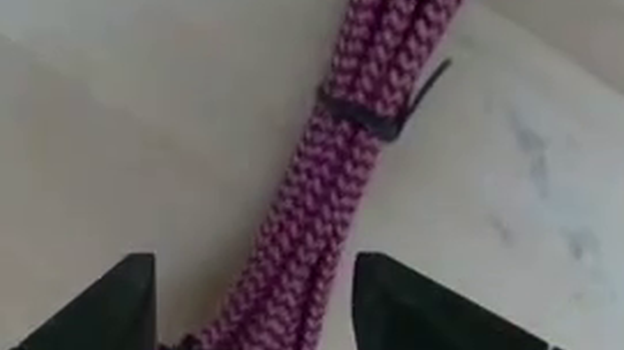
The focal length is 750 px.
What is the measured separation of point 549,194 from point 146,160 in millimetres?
69

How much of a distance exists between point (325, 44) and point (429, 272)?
45 millimetres

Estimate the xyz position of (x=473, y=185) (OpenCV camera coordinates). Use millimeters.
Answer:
(27, 2, 134)

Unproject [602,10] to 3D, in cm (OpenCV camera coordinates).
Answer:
(4.4, -2.6, 12.5)

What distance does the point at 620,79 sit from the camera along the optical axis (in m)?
0.129

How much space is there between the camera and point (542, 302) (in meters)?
0.142

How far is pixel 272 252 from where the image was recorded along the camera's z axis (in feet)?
0.429

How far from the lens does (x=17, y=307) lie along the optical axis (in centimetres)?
13.9

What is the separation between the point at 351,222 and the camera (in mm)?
132

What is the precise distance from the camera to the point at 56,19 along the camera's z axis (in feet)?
0.396

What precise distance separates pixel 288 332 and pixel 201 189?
3.0cm

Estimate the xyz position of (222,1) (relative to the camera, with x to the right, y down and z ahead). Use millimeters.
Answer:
(-15, -29, 121)

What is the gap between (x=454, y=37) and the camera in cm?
12.5

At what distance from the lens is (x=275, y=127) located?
0.129 m

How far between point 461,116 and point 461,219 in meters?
0.019

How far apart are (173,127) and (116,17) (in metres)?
0.021

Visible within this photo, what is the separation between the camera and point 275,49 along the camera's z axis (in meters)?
0.124
